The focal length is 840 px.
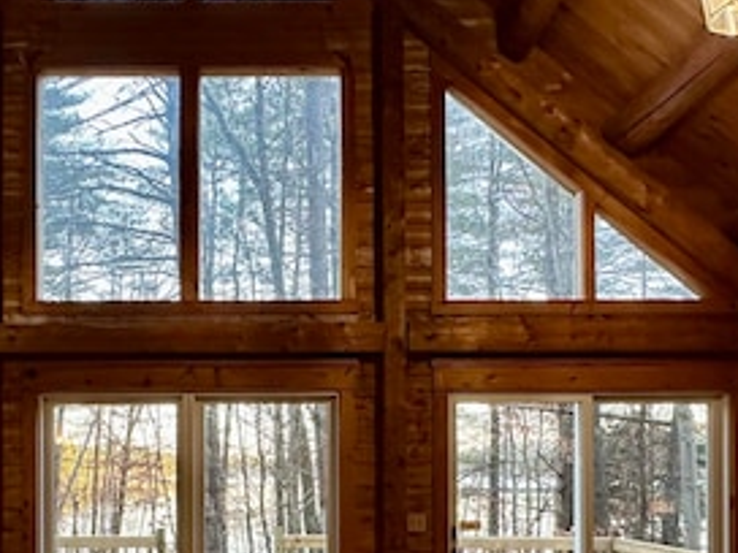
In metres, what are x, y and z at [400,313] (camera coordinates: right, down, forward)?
(0.16, 0.25, 5.30)

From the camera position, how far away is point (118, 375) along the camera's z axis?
16.3ft

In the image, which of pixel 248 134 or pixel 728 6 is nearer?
pixel 728 6

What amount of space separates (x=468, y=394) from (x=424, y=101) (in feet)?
6.05

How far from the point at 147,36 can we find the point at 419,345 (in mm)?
2595

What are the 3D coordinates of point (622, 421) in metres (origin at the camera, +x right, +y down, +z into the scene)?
(1.56, 0.95, 5.61)

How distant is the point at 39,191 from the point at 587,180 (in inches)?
134

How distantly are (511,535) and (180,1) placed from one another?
4.03 metres

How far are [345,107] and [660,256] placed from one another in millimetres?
2154

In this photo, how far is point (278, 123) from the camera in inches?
220

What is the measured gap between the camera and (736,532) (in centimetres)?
547

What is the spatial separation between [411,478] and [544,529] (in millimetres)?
1043

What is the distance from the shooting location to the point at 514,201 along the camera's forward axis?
568 centimetres

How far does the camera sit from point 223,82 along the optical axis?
5595 mm

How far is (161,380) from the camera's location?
5.02 meters

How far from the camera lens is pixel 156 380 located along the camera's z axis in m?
5.02

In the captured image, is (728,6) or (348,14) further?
(348,14)

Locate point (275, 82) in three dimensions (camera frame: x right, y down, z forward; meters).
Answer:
(-0.64, -1.21, 5.65)

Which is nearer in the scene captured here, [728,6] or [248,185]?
[728,6]

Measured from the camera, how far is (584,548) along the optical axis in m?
5.32

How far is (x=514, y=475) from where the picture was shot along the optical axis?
5.47 m
